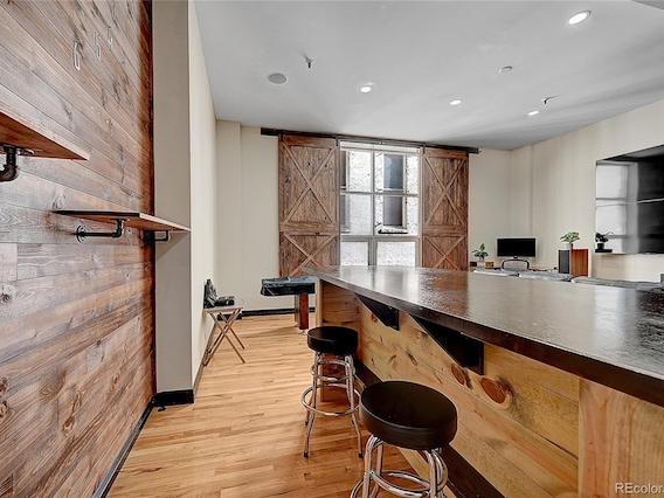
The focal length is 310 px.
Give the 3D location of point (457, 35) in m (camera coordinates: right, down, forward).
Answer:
(1.24, -2.13, 3.18)

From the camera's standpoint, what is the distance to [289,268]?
18.4 ft

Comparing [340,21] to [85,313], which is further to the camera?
[340,21]

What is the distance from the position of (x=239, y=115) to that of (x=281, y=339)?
3494 millimetres

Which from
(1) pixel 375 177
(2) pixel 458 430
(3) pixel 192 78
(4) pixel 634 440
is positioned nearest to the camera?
(4) pixel 634 440

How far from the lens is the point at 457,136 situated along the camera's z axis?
6.11m

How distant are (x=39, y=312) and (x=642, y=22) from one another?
4940 millimetres

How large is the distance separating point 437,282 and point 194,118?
8.01 ft

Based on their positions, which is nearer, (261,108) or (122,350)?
(122,350)

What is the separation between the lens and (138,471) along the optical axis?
1.65 m

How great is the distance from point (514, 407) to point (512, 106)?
5.01 m

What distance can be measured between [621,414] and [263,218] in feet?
17.3

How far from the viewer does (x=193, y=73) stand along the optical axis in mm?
2608

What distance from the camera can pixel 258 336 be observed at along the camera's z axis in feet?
13.7

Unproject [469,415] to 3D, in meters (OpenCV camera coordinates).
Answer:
(0.61, 0.74, 1.42)

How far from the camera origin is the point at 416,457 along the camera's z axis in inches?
67.2

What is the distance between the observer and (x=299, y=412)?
229 centimetres

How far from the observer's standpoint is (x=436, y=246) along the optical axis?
21.6ft

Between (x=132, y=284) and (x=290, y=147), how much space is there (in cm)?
422

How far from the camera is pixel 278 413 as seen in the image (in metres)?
2.26

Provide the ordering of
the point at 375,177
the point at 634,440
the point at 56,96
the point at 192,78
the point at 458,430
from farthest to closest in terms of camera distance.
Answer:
the point at 375,177 > the point at 192,78 > the point at 458,430 > the point at 56,96 > the point at 634,440

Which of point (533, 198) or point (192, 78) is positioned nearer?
point (192, 78)

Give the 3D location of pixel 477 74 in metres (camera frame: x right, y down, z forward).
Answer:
(1.76, -2.13, 3.90)
